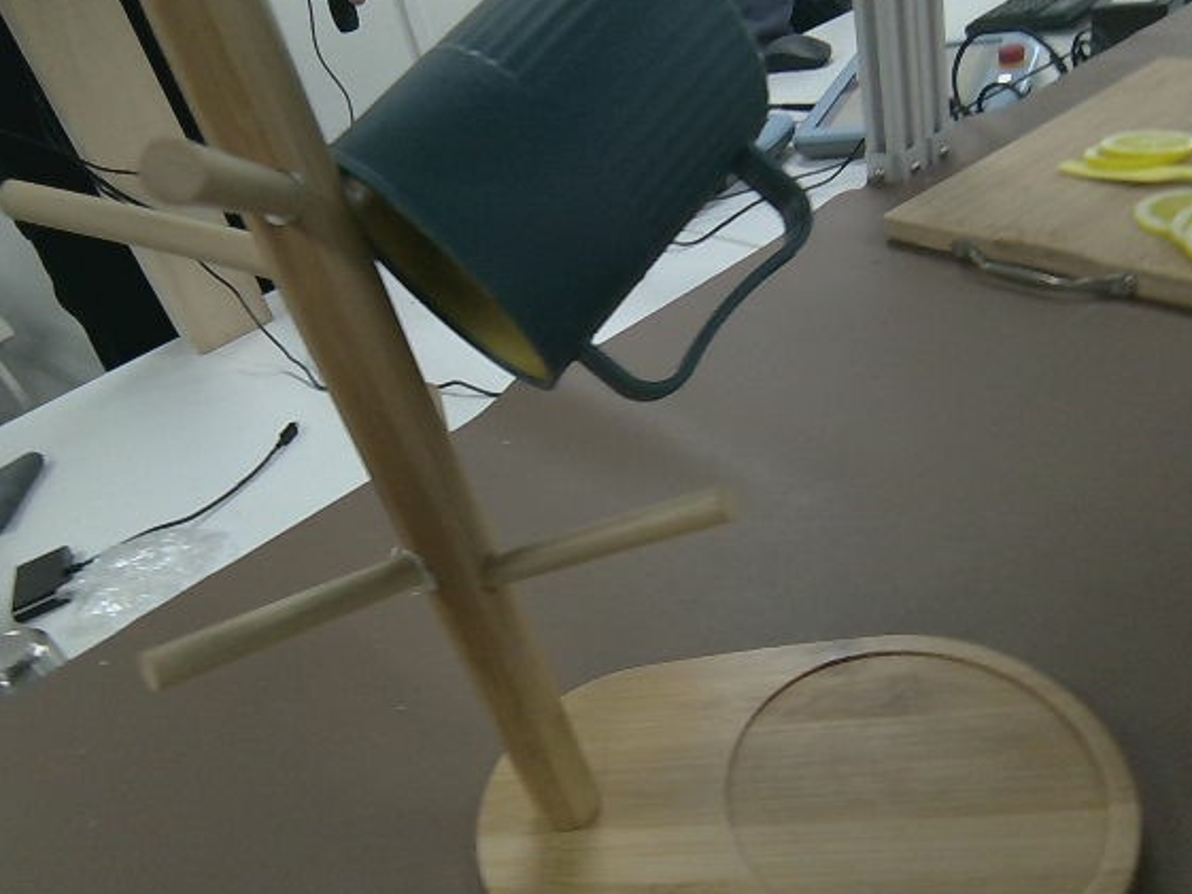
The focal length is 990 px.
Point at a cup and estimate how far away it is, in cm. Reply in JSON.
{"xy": [559, 160], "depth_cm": 23.4}
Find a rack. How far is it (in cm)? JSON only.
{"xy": [810, 816], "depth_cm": 33.2}
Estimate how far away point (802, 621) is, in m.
0.412
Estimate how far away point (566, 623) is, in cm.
44.9
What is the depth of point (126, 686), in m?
0.496
